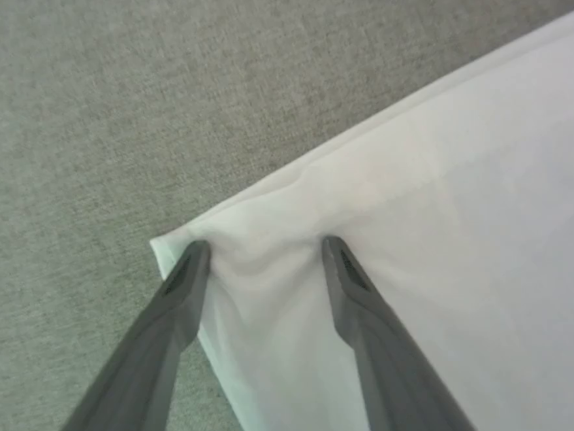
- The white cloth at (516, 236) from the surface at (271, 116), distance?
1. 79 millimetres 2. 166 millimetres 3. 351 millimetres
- 1
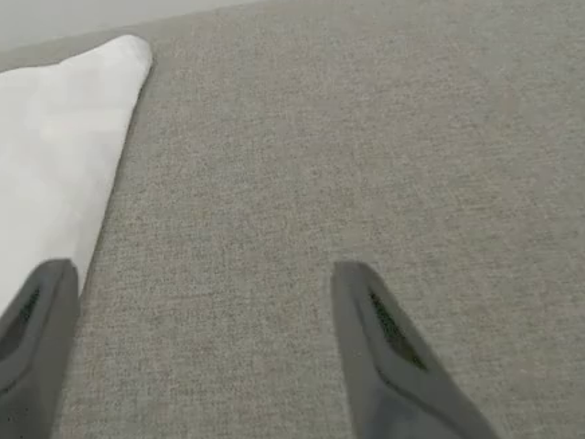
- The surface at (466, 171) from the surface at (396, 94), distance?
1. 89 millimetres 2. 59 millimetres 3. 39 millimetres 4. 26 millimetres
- 2
